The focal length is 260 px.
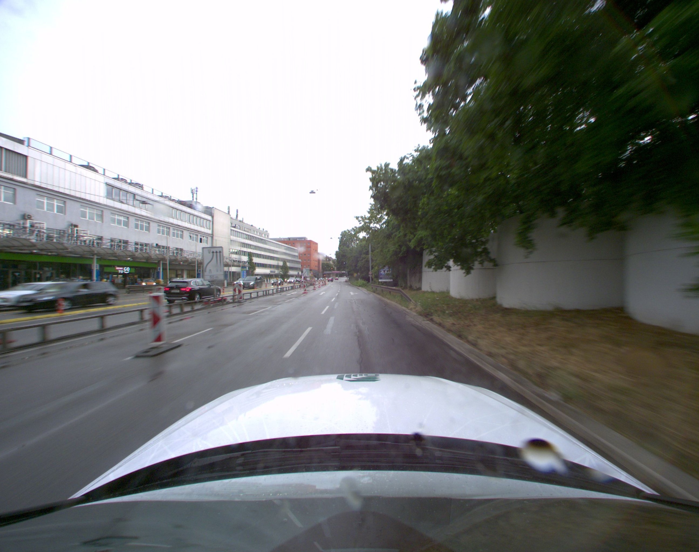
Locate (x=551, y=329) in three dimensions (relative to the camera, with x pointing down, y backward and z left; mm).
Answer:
(1149, -5533, -4169)

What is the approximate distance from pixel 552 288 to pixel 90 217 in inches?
2116

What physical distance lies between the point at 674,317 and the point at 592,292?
2558mm

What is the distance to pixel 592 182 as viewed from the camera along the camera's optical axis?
4.27 m

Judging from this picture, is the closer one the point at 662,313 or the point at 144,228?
the point at 662,313

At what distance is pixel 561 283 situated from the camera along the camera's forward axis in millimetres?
7087

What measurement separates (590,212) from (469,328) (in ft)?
11.1

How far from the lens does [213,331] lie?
24.8ft

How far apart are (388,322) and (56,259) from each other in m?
45.9

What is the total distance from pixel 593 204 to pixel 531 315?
307 cm

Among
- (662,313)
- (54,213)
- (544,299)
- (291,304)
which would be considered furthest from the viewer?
(54,213)

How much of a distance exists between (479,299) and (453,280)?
2082mm

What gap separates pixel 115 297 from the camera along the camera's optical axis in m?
16.0

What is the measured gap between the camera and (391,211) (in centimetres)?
1040

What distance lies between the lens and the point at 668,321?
4.29 metres

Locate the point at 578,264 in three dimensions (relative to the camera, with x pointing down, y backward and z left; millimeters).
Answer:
(-266, -6801, -5836)

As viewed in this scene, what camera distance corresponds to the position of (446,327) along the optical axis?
23.6 feet

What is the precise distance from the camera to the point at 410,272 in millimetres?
22164

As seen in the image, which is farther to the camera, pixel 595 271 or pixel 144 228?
pixel 144 228

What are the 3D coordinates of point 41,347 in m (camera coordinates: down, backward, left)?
(1.72, -6.26, 7.49)

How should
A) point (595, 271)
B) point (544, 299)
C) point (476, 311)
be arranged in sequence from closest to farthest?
point (595, 271) → point (544, 299) → point (476, 311)

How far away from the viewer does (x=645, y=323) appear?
15.6ft
